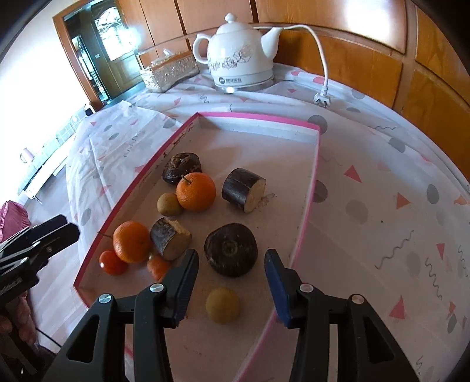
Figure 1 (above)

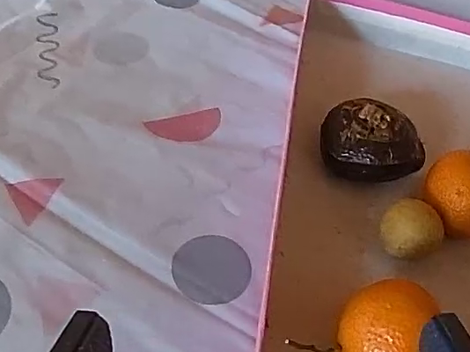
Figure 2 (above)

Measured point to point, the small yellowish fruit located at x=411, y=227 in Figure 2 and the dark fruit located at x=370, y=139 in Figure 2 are 1.8 in apart.
